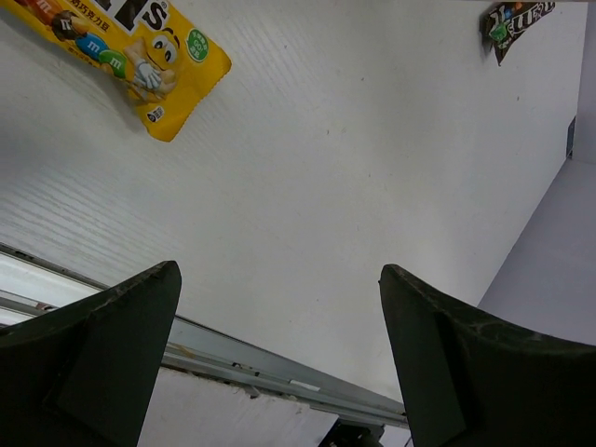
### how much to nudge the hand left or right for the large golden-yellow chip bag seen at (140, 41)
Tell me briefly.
Probably 6.6 cm left.

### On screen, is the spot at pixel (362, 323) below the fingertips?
Yes.

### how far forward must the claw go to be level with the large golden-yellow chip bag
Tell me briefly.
9.1 cm ahead.

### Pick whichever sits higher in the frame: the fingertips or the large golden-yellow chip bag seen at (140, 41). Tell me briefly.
In the frame, the large golden-yellow chip bag seen at (140, 41) appears higher than the fingertips.

